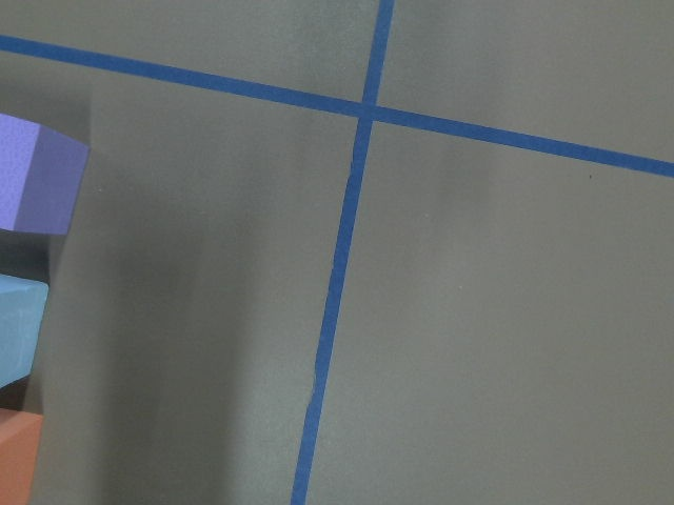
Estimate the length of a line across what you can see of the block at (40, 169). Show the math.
True size ≈ 6.2 cm
Edges: (36, 231), (44, 127)
Size in the image = √((44 - 36)² + (231 - 127)²) = 104 px
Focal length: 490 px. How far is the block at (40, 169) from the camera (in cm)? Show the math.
Depth = focal length · true size / size in the image = 490 · 6.2 / 104 = 29.2 cm
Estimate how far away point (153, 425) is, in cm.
33.1
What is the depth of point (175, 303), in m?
0.331
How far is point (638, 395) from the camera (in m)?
0.353
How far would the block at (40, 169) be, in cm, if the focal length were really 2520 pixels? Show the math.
Depth = focal length · true size / size in the image = 2520 · 6.2 / 104 = 150.2 cm
